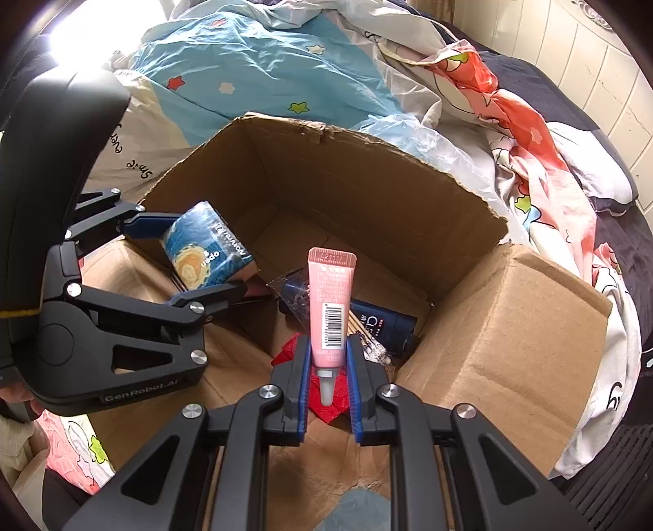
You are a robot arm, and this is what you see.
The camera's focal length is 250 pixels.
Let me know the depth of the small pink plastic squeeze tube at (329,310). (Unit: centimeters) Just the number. 11.7
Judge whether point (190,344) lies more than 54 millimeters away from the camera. Yes.
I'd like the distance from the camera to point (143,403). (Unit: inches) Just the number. 3.3
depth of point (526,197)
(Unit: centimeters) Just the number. 26.9
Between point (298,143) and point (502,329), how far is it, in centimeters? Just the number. 19.4
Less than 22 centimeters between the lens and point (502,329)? Yes.
